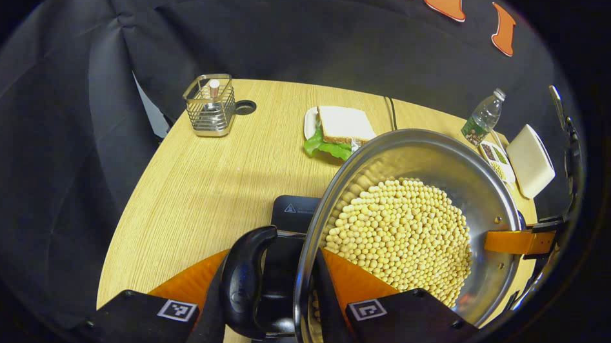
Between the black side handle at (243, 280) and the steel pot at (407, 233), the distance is 172 millimetres.
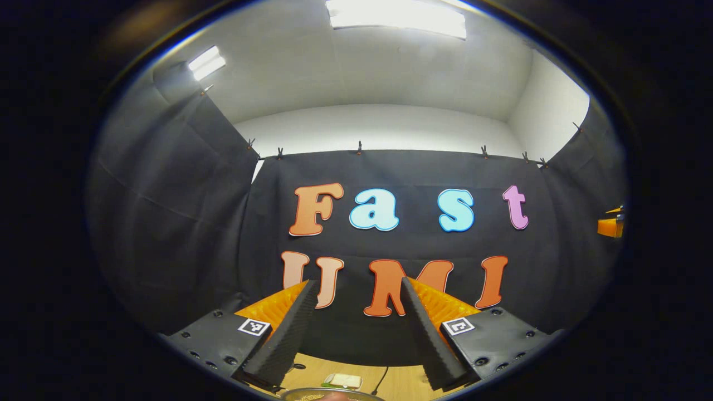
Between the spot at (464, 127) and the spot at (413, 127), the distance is 566 millimetres.
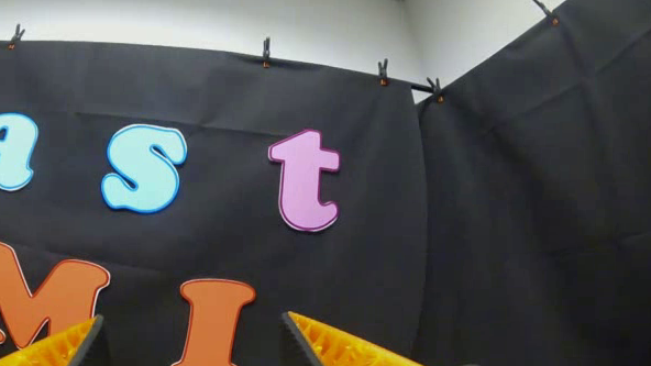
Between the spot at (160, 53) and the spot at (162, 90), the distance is 109 millimetres.
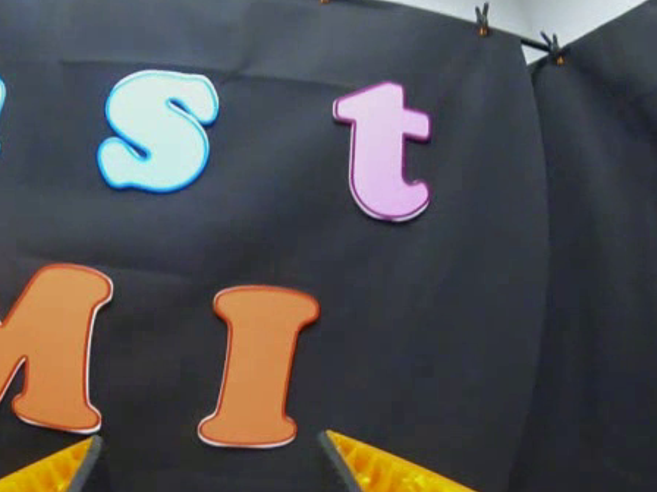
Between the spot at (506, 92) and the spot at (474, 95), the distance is 69 millimetres.
